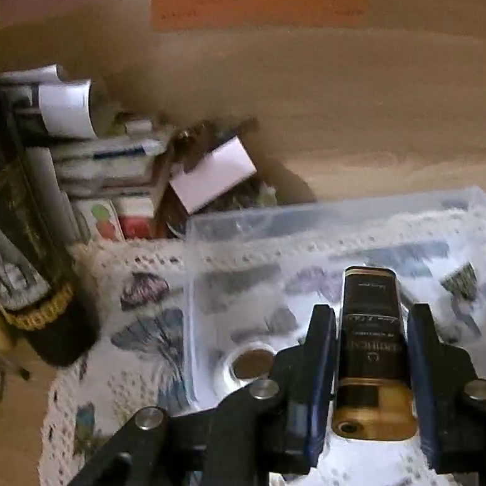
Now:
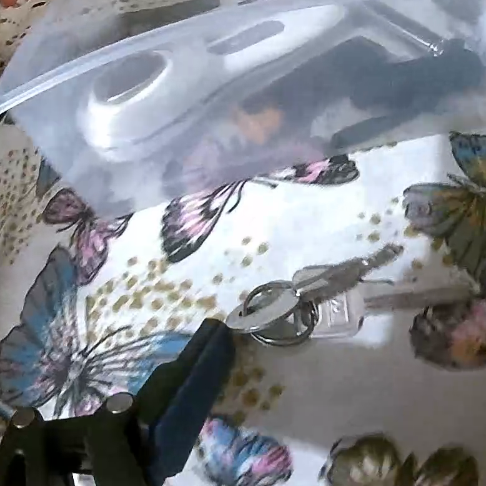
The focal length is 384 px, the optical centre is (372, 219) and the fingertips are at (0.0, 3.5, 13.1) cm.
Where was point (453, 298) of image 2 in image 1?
out of view
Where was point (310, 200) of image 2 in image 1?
[371, 448]
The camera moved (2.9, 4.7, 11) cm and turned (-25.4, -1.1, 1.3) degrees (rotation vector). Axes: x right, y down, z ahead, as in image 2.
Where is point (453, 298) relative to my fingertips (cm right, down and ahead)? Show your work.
Match in image 1: out of view, so can't triangulate
Depth ≈ 12.8 cm
Right of the camera = (x − centre x) × depth / focal length = (453 − 372) × 12.8 / 384 = 2.7 cm
Down from the camera = (y − centre y) × depth / focal length = (298 − 219) × 12.8 / 384 = 2.6 cm
From the fingertips = (right, down, depth) − fingertips = (2.7, 2.6, 12.8) − (0.0, 3.5, 13.1) = (2.7, -0.9, -0.3) cm
Between the fingers? maybe
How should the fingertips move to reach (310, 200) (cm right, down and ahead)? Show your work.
Match in image 1: (371, 448)
Lens distortion: noticeable, but triangulation still works here
With the camera's turn undone = (371, 448) rotated by (25.4, 1.1, -1.3) degrees = (381, 255)
Parallax in x = 381 − 310 = 71 px
Pixels from centre = 381 − 372 = 9 px
Depth = (focal length × move right − pixels from centre × move ahead) / parallax = (384 × 2.9 − 9 × 11) / 71 = (1113.6 − 99) / 71 = 1014.6 / 71 = 14.3 cm
Right of the camera = (x − centre x) × depth / focal length = (310 − 372) × 14.3 / 384 = -2.3 cm
Down from the camera = (y − centre y) × depth / focal length = (200 − 219) × 14.3 / 384 = -0.7 cm
From the fingertips = (right, down, depth) − fingertips = (-2.3, -0.7, 14.3) − (0.0, 3.5, 13.1) = (-2.3, -4.2, 1.2) cm
Between the fingers? no
